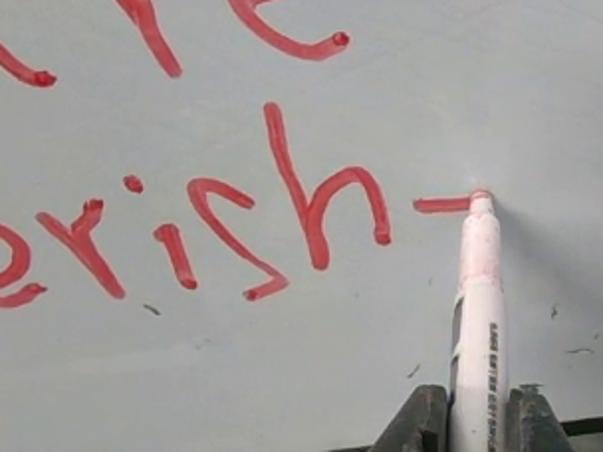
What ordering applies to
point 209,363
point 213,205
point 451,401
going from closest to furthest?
1. point 451,401
2. point 213,205
3. point 209,363

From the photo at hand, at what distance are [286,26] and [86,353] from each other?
0.096 m

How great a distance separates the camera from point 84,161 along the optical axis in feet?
0.605

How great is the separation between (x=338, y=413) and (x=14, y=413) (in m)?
0.077

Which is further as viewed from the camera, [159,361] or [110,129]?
[159,361]

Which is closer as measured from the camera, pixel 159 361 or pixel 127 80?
pixel 127 80

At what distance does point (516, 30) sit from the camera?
15.9cm

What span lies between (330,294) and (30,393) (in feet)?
0.255

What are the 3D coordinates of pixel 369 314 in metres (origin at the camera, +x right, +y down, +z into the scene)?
(0.016, 0.021, 0.203)

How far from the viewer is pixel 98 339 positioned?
0.696 feet

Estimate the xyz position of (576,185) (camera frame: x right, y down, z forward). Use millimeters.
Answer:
(58, -9, 177)

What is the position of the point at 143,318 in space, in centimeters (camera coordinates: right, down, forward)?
(-3.4, 2.1, 20.8)

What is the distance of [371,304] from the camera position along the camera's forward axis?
20.1 centimetres

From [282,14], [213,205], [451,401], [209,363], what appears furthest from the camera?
[209,363]

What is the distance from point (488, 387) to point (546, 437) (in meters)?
0.022

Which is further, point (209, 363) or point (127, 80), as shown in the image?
point (209, 363)

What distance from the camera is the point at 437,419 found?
12.9 centimetres

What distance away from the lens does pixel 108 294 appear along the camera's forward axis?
0.669 ft

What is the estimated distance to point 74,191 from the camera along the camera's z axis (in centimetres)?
18.9

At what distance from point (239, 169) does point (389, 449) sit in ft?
0.267

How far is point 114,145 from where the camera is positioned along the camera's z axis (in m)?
0.182

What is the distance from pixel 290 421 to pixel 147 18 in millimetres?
107

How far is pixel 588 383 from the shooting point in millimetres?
211
